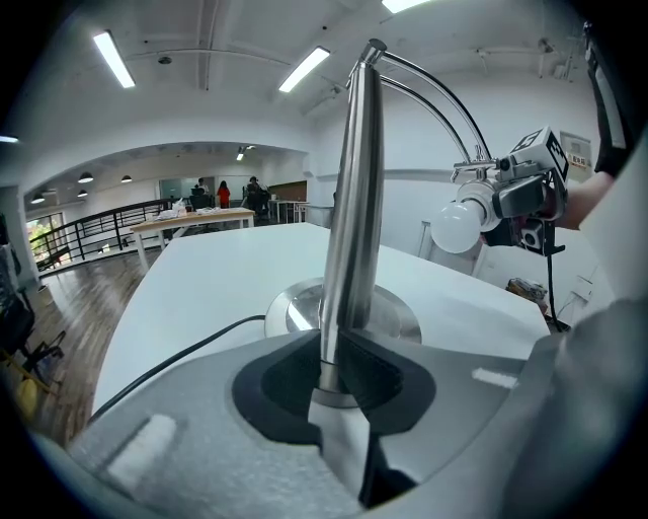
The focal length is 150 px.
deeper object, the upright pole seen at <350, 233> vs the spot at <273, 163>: the spot at <273, 163>
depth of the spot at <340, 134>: 288 centimeters
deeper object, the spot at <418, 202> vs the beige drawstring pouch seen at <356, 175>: beige drawstring pouch not visible
